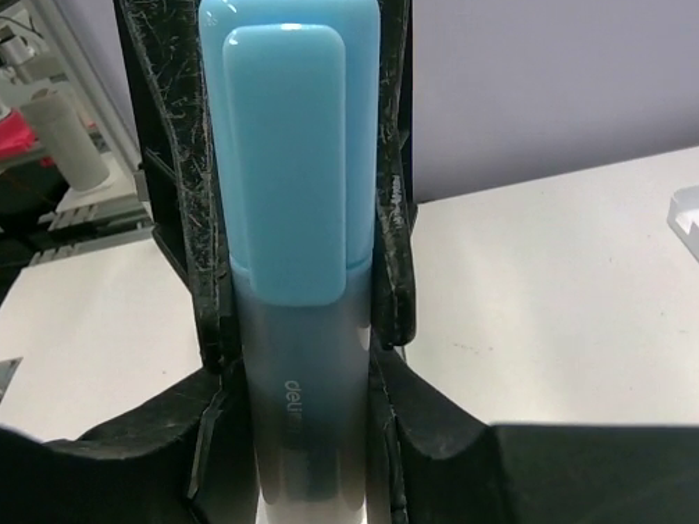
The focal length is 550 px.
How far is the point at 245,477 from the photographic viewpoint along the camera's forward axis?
4.16 inches

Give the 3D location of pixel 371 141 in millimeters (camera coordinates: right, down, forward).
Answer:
(3, -17, 79)

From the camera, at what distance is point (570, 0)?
25.63 inches

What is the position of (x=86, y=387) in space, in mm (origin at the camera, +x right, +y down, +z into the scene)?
(-327, 156, 666)

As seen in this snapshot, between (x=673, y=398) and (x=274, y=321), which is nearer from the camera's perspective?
(x=274, y=321)

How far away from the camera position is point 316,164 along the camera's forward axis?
2.96 inches

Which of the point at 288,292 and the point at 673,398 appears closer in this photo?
the point at 288,292

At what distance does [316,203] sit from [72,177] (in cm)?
109.7

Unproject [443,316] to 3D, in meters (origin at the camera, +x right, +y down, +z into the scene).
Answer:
(0.106, 0.061, 0.619)

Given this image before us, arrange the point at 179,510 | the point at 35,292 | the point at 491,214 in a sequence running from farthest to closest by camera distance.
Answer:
1. the point at 35,292
2. the point at 491,214
3. the point at 179,510

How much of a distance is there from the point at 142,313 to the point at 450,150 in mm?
486

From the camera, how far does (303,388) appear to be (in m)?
0.099

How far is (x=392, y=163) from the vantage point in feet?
0.330

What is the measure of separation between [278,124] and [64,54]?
687mm

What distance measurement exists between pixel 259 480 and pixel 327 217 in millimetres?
69

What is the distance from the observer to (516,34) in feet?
2.210

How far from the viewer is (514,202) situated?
0.734 m

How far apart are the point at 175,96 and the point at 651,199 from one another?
70.3 cm

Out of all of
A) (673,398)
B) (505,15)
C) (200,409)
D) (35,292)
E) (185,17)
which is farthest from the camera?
(35,292)

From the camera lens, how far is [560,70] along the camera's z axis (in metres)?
0.706

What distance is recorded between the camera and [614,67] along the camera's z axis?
2.318ft
